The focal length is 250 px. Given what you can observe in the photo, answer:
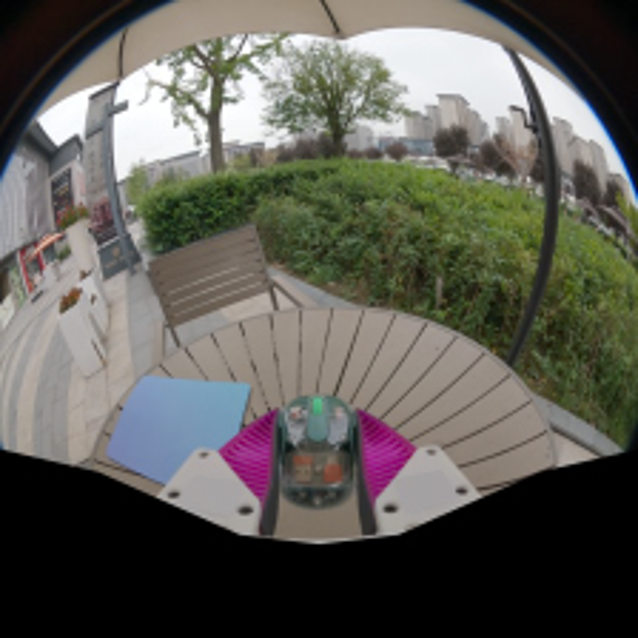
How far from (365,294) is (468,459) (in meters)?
1.850

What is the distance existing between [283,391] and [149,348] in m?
1.858

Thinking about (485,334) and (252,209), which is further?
(252,209)

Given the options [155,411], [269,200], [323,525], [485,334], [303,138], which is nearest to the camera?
[323,525]

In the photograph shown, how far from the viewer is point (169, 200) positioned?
8.056ft

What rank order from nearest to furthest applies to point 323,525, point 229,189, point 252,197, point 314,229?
point 323,525, point 314,229, point 229,189, point 252,197

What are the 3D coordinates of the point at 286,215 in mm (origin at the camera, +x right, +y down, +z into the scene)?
(-342, -1064, 2410)

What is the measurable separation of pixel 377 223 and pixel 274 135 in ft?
15.424

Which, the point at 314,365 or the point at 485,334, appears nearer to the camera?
the point at 314,365

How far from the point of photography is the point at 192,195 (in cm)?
263.4

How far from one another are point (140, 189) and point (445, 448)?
226.70 inches

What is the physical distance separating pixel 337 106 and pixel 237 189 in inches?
154.17

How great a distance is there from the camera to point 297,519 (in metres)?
0.220

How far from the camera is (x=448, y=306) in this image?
4.930 ft

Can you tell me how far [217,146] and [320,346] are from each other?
509.2 centimetres

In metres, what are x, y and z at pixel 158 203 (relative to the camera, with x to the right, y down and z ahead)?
(-2.002, -1.421, 2.359)

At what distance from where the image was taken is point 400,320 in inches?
20.54

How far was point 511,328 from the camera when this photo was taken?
3.917 feet

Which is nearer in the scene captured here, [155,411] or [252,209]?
[155,411]

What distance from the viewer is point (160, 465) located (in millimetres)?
265

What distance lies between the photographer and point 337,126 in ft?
15.660

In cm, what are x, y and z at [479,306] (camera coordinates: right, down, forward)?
(97.8, -7.3, 129.2)

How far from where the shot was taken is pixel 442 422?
0.309 m
